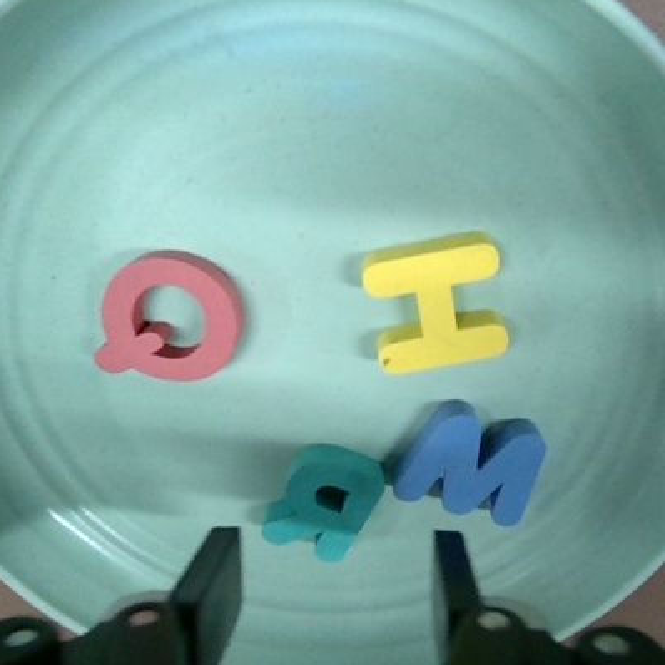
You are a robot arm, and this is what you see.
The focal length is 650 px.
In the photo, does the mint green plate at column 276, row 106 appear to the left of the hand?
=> yep
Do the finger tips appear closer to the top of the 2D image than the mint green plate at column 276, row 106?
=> nope
